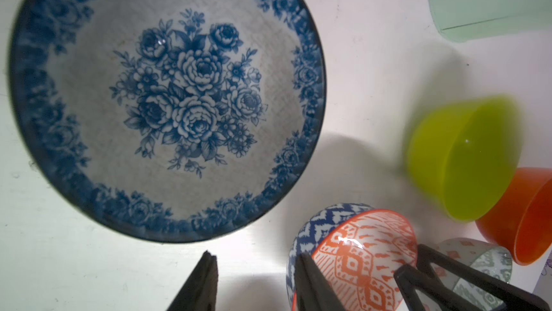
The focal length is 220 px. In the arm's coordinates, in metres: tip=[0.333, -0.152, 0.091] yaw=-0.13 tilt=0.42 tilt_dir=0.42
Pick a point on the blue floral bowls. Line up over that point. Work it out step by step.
Blue floral bowls: at (167, 94)
Where the gripper would land: (220, 182)
Gap right in the picture ≈ -0.032 m
Gap up in the picture ≈ 0.065 m
Picture right, in the arm's axes = (cos(yaw), sin(yaw)) = (cos(-0.13), sin(-0.13)) = (0.992, -0.130)
Picture up, in the arm's axes = (-sin(yaw), cos(yaw)) = (0.130, 0.992)
Move = gap right × picture right + gap up × picture up = -0.032 × (0.992, -0.130) + 0.065 × (0.130, 0.992) = (-0.023, 0.069) m
New position = tip + move = (0.333, -0.152) + (-0.023, 0.069) = (0.310, -0.083) m
Distance to move = √((-0.023)² + 0.069²) = 0.073 m
Already lined up (within 0.02 m)? 0.073 ≥ 0.02, so no
